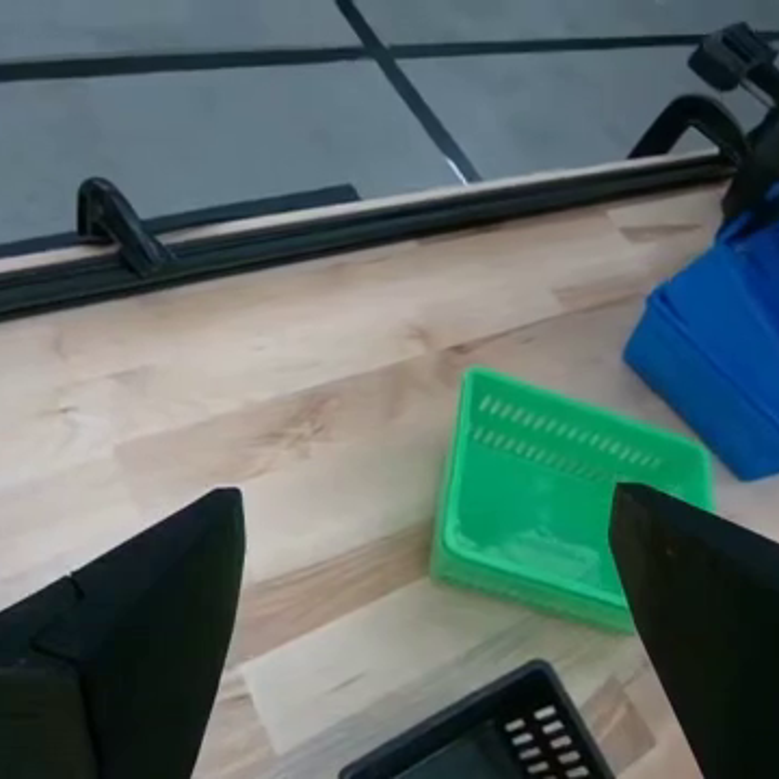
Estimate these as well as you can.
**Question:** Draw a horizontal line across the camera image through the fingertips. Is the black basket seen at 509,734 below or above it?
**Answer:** below

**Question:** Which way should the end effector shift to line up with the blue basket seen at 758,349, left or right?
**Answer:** right

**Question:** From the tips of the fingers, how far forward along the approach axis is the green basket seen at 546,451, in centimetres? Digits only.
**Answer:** 29.0

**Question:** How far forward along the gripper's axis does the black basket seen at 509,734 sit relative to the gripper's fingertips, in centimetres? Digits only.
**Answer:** 16.6

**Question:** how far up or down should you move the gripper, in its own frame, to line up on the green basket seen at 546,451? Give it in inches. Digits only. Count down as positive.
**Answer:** +4.7

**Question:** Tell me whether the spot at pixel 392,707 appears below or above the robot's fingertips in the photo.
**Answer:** below

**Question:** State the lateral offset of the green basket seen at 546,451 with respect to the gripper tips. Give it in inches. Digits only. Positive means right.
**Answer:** +3.9

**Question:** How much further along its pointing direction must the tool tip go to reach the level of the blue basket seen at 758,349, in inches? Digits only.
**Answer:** 12.8

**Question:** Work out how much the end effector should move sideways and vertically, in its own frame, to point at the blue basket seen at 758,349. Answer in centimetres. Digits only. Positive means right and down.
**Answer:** (+23.5, +6.6)

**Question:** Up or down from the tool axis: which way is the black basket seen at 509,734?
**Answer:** down

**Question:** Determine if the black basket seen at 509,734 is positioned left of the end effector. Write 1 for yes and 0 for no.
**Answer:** 0

